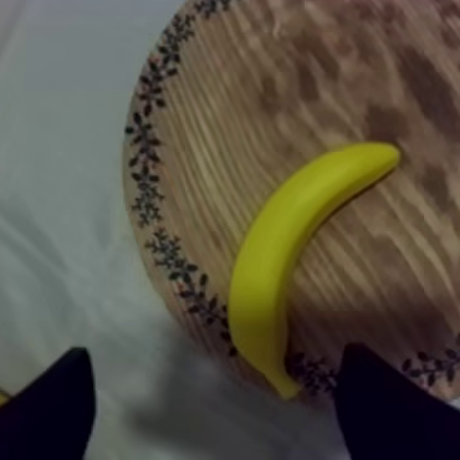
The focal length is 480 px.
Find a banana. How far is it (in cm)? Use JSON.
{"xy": [285, 254], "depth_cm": 28.3}
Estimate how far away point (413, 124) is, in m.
0.275
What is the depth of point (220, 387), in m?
0.319
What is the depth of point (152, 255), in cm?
33.4
